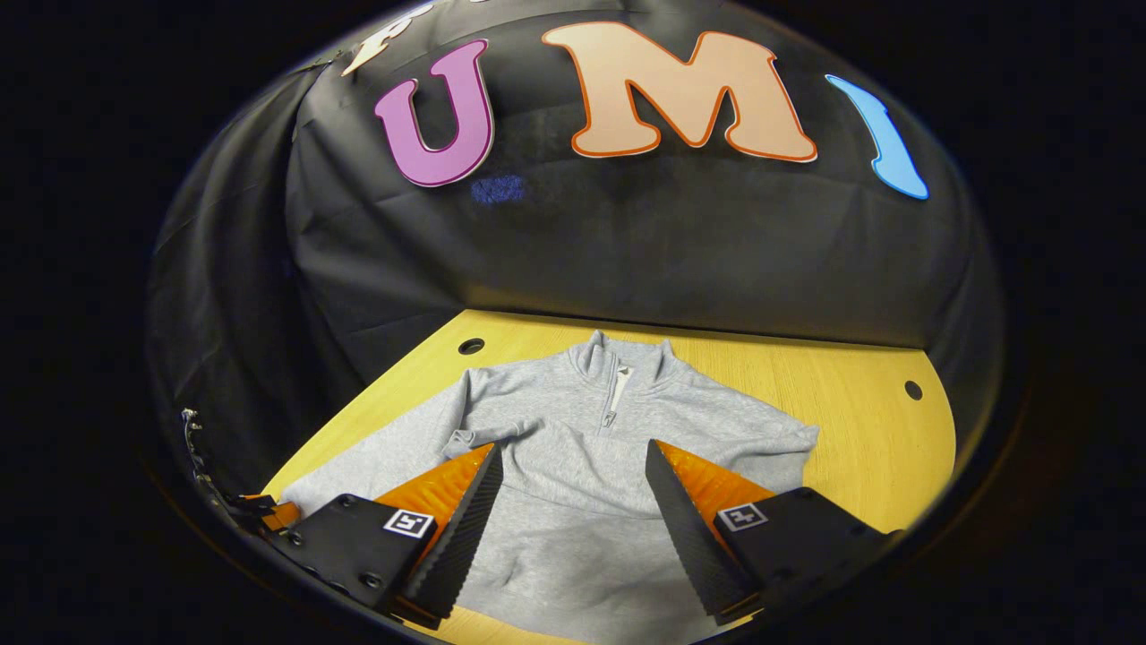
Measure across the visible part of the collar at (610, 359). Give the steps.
True span ≈ 17.6 cm
Opposite edges: (570, 354), (682, 369)
Span in the image = √((682 - 570)² + (369 - 354)²) = 113 px
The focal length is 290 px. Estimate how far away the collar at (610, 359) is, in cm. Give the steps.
Distance = focal length · true span / span in the image = 290 · 17.6 / 113 = 45.2 cm
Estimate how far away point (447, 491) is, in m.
0.091
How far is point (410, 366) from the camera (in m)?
0.504
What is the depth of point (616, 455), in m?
0.288
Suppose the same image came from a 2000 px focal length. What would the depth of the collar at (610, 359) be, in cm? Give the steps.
Distance = focal length · true span / span in the image = 2000 · 17.6 / 113 = 311.5 cm
